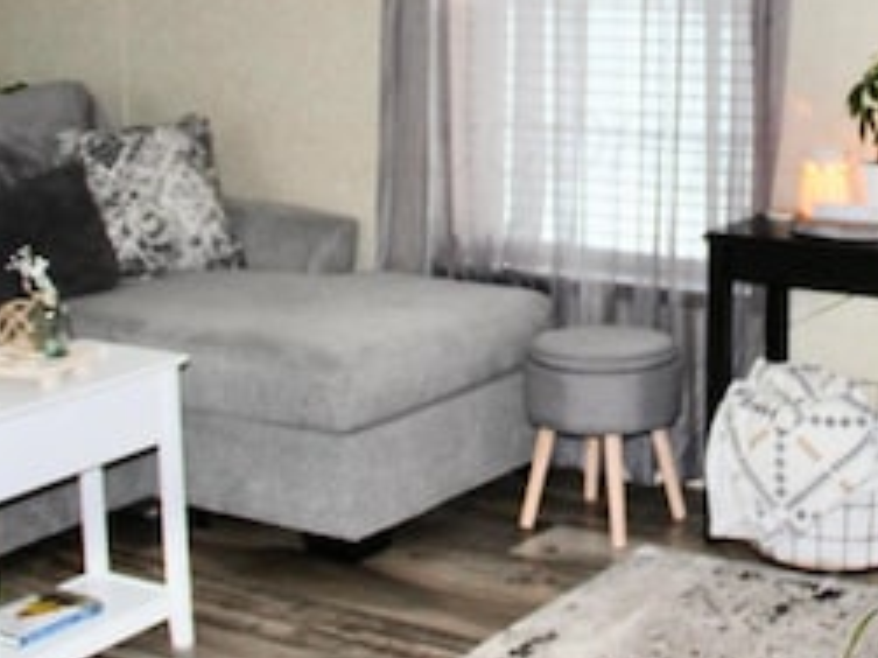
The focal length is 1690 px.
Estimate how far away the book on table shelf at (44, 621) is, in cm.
323.1
